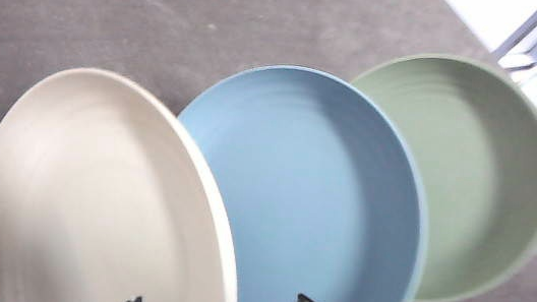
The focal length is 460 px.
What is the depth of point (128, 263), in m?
0.228
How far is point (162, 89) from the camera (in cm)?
47.6
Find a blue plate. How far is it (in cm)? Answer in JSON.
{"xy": [314, 171], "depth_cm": 30.2}
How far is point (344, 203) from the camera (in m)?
0.288
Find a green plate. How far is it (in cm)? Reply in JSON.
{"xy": [466, 120], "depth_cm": 36.8}
